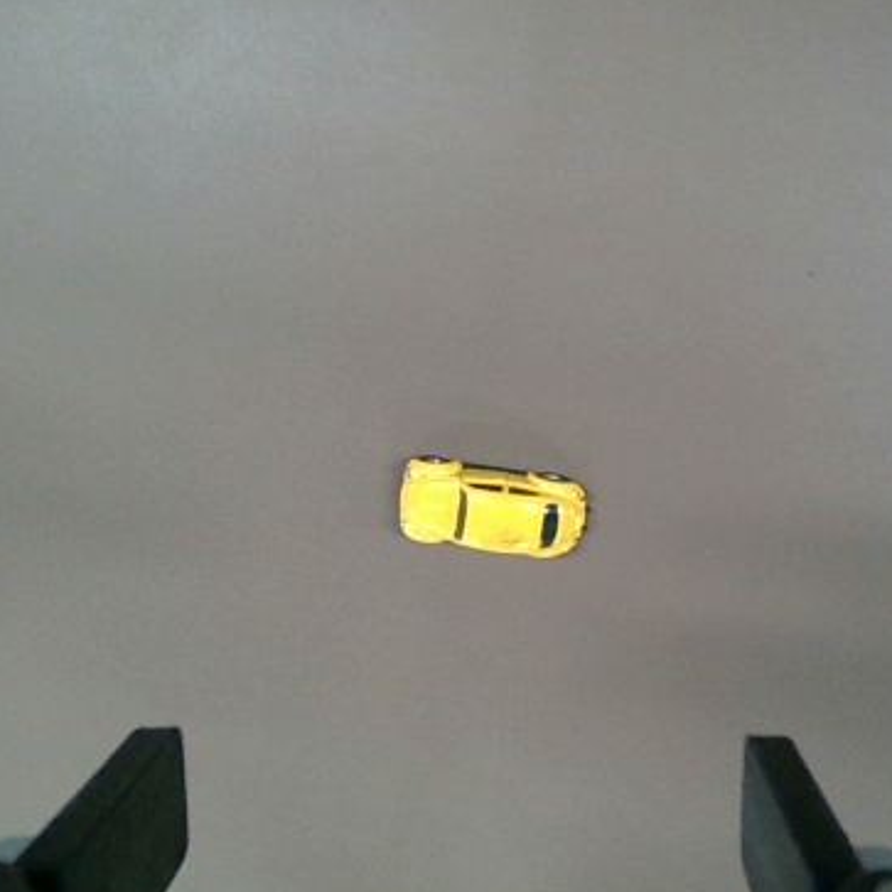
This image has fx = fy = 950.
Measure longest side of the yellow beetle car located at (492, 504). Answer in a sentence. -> The overall length of the yellow beetle car located at (492, 504) works out to 4 inches.
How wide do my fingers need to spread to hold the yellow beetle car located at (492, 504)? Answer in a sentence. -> The width across the yellow beetle car located at (492, 504) works out to 2 inches.
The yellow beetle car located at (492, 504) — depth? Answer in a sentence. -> The yellow beetle car located at (492, 504) is at a depth of 21 inches.
